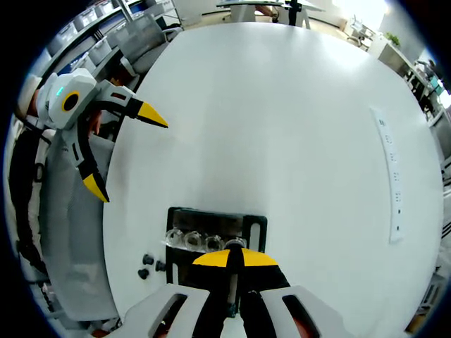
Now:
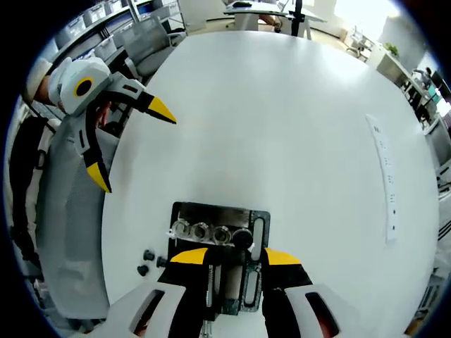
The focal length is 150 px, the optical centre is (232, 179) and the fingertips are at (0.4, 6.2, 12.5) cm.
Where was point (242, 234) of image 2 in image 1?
[234, 245]
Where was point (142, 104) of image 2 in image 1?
[132, 111]
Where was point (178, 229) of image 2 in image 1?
[173, 238]
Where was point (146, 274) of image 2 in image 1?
[147, 278]
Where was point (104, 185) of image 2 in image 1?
[101, 195]
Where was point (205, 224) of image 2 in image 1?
[198, 234]
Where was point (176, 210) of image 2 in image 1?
[171, 217]
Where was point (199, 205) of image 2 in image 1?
[192, 213]
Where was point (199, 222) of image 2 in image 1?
[192, 231]
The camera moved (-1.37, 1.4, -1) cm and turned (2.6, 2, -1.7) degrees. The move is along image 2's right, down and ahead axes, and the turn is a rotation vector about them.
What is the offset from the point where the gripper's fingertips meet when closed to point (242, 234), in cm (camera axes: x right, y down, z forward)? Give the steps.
Match in image 1: (234, 245)
Lens distortion: too large to triangulate
Estimated depth ≈ 13.6 cm
Right of the camera ≈ 1.0 cm
Down from the camera ≈ 5.2 cm
From the fingertips = (right, down, depth) − fingertips = (1.0, 5.2, 13.6) − (0.4, 6.2, 12.5) = (0.6, -1.0, 1.1) cm
Between the fingers? maybe
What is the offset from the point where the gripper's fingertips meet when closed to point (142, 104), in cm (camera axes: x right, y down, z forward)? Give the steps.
Match in image 1: (132, 111)
Lens distortion: too large to triangulate
Estimated depth ≈ 16.2 cm
Right of the camera ≈ -12.4 cm
Down from the camera ≈ -10.4 cm
From the fingertips = (right, down, depth) − fingertips = (-12.4, -10.4, 16.2) − (0.4, 6.2, 12.5) = (-12.8, -16.6, 3.7) cm
Between the fingers? no
